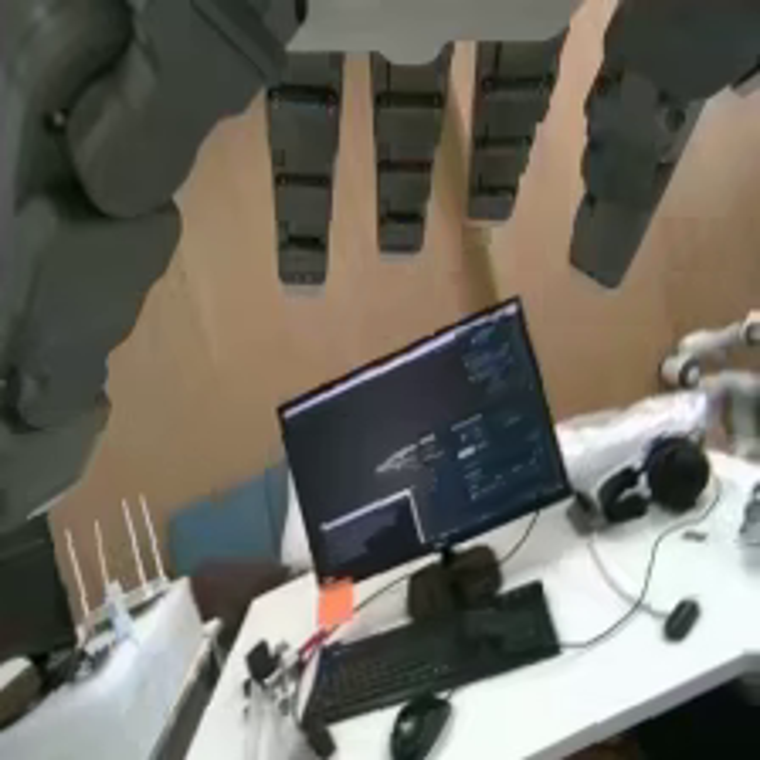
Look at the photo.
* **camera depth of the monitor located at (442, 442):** 96 cm
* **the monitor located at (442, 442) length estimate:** 54 cm
